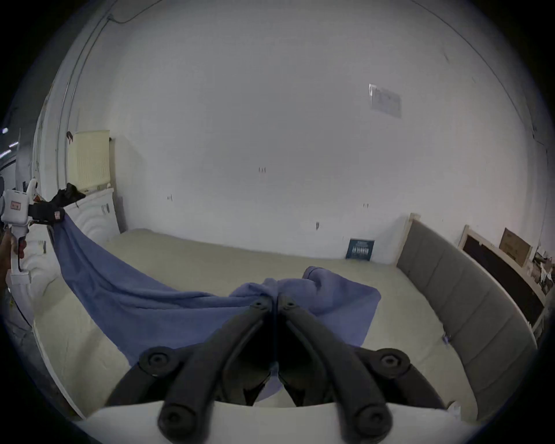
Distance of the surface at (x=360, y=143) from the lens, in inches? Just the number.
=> 29.7
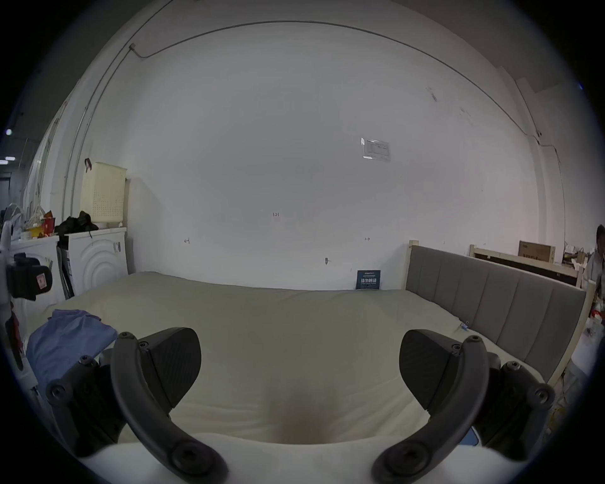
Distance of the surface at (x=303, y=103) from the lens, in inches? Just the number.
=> 41.0
